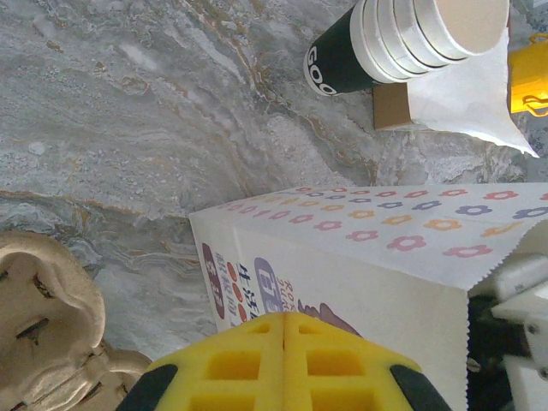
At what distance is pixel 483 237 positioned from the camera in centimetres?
12.1

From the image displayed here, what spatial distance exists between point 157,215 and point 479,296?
264 mm

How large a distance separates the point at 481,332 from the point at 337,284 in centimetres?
5.7

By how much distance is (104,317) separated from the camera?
0.240 meters

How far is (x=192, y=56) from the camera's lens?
12.54 inches

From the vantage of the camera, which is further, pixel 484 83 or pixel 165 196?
pixel 484 83

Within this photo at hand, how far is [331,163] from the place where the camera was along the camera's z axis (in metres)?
0.403

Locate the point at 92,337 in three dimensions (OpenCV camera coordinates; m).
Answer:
(-0.132, 0.094, 0.236)

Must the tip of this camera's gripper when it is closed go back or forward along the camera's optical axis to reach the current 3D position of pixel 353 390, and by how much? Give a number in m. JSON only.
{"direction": "back", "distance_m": 0.036}

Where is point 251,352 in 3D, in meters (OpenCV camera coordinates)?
(-0.006, 0.031, 0.070)

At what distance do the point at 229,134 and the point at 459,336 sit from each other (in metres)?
0.286

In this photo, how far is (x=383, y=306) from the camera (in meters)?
0.121

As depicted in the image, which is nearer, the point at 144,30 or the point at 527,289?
the point at 527,289

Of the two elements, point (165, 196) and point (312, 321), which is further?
point (165, 196)

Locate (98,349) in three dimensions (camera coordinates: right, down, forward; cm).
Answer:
(-13.0, 10.4, 24.1)

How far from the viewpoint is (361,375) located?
63 mm

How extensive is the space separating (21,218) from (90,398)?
154mm

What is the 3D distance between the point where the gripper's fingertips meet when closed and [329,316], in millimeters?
66

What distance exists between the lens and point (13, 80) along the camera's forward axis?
0.255 meters

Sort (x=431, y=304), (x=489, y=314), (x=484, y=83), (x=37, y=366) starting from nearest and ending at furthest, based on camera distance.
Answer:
(x=431, y=304), (x=489, y=314), (x=37, y=366), (x=484, y=83)

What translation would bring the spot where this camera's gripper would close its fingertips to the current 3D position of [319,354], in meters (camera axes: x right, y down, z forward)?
(0.007, -0.004, -0.023)

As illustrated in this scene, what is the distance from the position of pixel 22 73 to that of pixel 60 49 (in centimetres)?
3.4

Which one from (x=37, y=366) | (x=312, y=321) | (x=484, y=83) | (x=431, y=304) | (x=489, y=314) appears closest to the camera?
(x=312, y=321)

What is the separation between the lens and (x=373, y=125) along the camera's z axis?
43.2 cm

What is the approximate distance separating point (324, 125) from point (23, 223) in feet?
1.007

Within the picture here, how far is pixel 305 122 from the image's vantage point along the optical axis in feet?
1.253

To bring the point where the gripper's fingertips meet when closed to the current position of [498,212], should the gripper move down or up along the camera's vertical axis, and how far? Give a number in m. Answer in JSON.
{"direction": "up", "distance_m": 0.032}
